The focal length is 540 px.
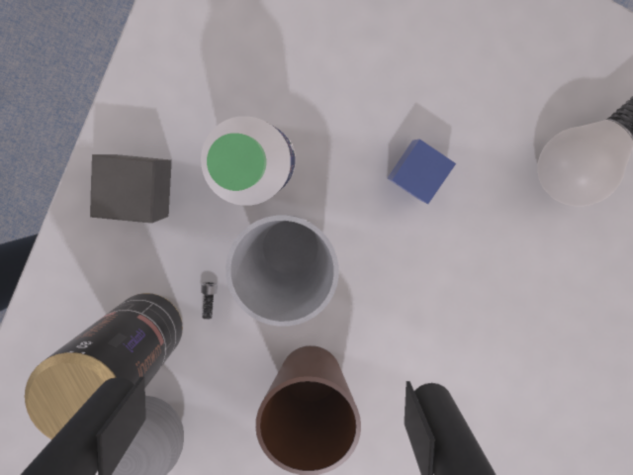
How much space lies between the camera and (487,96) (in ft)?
1.278

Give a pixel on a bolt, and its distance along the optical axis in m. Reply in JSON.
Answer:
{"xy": [208, 298], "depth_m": 0.405}

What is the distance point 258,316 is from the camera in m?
0.325

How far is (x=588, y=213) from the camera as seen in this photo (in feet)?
1.317

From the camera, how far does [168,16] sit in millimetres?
383

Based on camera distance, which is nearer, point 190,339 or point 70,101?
point 190,339

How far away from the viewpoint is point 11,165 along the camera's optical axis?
1.313 meters

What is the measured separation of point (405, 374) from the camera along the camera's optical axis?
42.2 cm

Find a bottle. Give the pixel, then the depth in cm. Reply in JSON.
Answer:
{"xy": [247, 160], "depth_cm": 28.1}

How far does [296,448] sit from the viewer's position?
365 millimetres

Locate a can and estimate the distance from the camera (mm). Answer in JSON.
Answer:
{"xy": [103, 357], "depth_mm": 291}

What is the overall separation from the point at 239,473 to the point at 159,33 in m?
0.344

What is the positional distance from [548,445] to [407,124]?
0.910ft

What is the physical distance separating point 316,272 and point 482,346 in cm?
14.7

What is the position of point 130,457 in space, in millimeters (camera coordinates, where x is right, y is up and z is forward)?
(-127, -149, 366)

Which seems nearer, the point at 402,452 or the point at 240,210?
the point at 240,210

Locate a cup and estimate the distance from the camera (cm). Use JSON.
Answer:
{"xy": [282, 270], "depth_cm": 40.6}

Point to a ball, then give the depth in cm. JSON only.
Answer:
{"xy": [154, 441], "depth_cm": 37.3}

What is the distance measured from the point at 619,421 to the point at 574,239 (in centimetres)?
15.2

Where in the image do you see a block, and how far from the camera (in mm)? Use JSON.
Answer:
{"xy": [421, 170], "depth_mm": 368}

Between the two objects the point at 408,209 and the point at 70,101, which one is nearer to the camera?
the point at 408,209

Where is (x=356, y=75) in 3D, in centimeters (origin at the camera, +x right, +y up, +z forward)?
(2.9, 11.6, 38.8)

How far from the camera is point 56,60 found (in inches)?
50.19
